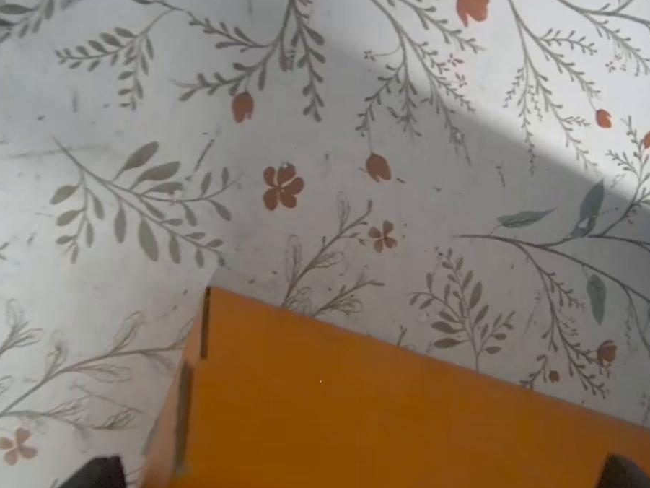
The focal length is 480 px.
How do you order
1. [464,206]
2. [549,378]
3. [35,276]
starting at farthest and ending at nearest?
[549,378] > [464,206] > [35,276]

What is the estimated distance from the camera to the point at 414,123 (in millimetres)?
193

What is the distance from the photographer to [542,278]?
21.7 cm

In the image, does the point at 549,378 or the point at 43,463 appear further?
the point at 549,378

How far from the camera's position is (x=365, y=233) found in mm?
195

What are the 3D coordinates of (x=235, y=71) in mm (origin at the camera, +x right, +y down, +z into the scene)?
(-32, -59, 175)

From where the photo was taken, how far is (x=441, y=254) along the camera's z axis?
0.204 m

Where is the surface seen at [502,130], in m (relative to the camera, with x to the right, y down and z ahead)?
(0.077, -0.046, 0.202)

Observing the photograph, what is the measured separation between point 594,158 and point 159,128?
0.187 meters

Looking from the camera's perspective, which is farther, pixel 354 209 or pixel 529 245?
pixel 529 245

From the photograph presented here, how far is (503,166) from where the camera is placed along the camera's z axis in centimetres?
20.4

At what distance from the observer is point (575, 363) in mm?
228

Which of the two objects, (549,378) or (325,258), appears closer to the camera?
(325,258)

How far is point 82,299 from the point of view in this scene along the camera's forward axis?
17.7cm

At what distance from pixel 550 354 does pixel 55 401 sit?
20.4 centimetres

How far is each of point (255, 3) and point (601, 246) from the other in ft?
0.602

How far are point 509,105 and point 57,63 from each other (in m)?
0.173

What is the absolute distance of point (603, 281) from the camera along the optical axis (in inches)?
8.87

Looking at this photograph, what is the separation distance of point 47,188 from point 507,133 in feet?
0.582

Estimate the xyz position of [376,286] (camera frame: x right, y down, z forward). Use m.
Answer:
(0.022, 0.016, 0.200)

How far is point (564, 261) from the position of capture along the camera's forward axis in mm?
219

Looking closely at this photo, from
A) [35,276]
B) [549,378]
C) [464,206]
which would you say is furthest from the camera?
[549,378]
